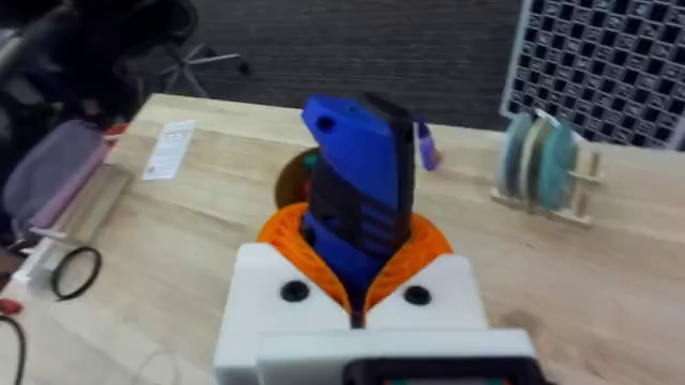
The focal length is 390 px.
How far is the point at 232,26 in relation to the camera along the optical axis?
282.8 centimetres

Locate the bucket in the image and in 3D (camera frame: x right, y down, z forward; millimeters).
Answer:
[294,182], at (-84, -7, 628)

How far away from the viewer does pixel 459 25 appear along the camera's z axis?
2.136 metres

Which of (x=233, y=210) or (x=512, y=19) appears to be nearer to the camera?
(x=233, y=210)

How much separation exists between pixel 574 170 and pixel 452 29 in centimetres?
182.1

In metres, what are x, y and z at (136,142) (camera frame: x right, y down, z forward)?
(-0.506, -0.106, 0.938)

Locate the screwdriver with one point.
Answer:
(359, 182)

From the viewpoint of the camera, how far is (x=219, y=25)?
9.478 feet

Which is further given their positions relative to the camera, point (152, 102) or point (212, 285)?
point (152, 102)

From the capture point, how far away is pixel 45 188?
30.25 inches

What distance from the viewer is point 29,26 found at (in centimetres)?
217.3

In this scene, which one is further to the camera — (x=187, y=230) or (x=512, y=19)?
(x=512, y=19)

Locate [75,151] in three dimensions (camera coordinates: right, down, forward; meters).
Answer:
(-0.559, -0.073, 0.803)

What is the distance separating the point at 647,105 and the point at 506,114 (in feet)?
1.790

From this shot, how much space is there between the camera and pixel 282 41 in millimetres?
2554

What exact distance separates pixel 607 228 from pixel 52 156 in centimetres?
96.7

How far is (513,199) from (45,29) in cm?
257.3

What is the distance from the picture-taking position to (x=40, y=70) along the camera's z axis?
2.057m

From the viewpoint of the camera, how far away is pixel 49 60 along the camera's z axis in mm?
2071
